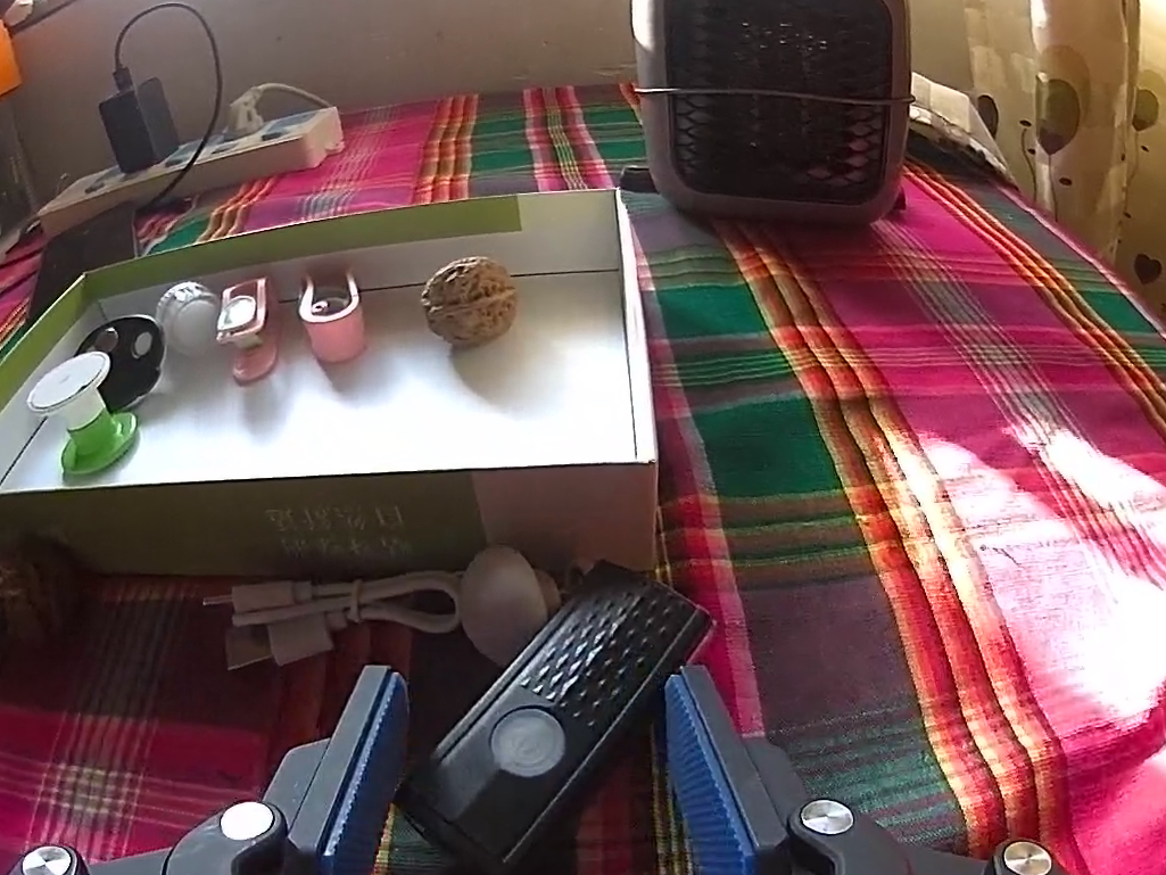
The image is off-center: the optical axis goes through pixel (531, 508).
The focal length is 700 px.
> Determine the 3D coordinates of the small grey heater in the camera frame, defined as x right, y down, z forward, and express them in inches.
(3.8, -7.2, 8.7)
> Please provide the camera-relative position of the walnut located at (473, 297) as an (x, y, z) triple in inches, using the convention x right, y down, z forward.
(-0.7, -2.6, 8.5)
